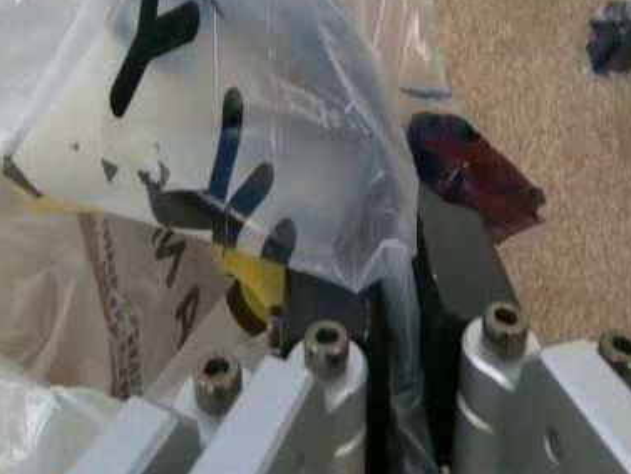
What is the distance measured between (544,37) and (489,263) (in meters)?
0.375

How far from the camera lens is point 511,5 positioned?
1.450 feet

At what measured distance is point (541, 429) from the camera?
8.1 centimetres

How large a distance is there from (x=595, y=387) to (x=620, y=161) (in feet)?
1.172

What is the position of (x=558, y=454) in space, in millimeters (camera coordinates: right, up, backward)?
(35, -23, -79)

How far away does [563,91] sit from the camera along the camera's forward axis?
407 millimetres

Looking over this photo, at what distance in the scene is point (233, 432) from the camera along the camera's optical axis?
0.070 m

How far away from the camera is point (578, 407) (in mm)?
72

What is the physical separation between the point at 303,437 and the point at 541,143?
1.217ft

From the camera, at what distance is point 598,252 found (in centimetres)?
36.5

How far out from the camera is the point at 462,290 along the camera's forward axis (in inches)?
3.85

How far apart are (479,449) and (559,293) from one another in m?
0.303

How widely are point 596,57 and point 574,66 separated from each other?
0.016 metres

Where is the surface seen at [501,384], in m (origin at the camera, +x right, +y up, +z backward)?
(0.029, -0.017, -0.087)

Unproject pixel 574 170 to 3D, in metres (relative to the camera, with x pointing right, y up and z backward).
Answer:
(0.186, 0.036, -0.387)

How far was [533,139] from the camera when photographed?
40.2cm

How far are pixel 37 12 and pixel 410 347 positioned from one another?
88 millimetres

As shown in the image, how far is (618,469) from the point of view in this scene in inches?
2.55
